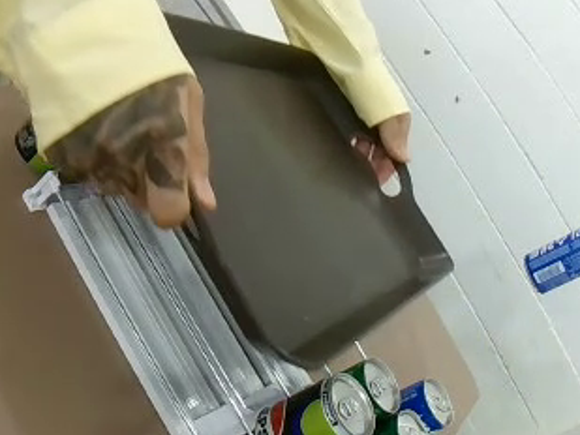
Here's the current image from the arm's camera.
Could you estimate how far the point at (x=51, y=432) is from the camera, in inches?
Approx. 17.9 in.
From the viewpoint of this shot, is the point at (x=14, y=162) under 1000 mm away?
Yes.
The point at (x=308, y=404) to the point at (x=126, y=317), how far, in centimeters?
Approx. 18.0 cm.
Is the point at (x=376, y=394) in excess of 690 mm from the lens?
No.
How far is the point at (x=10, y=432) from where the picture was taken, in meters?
Approx. 0.427 m.
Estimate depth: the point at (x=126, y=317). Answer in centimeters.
Approx. 56.4 cm.
